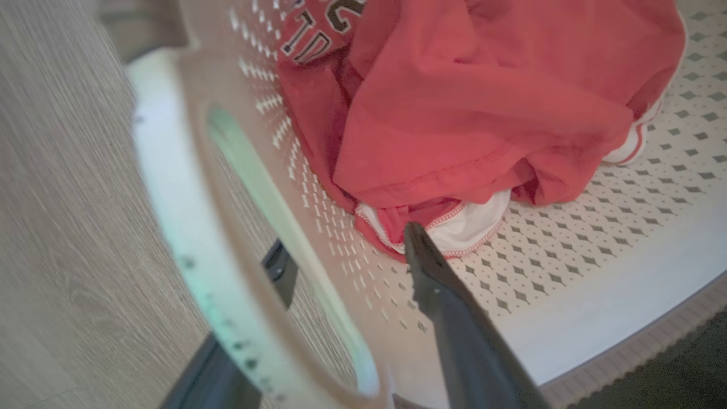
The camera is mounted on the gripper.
Q: How far is point (92, 82) from where the picture was taken, in centimetres?
A: 20 centimetres
Q: Find the distance between point (75, 169) and the camera. In centimetres, please.
A: 21 centimetres
Q: I'd like to know which is nearer the camera: point (129, 394) or point (71, 65).
A: Point (71, 65)
Q: Check whether the distance from the camera to point (115, 320) is below 40 centimetres.
A: Yes
Q: Straight-line distance, point (75, 169) to point (115, 320), in centimetres?
A: 14 centimetres
Q: Estimate, in the real 3D scene, the distance from point (129, 394) to point (104, 342). In centimetres, please.
A: 6 centimetres
Q: Estimate depth: point (104, 342). In centimetres, please.
A: 25 centimetres
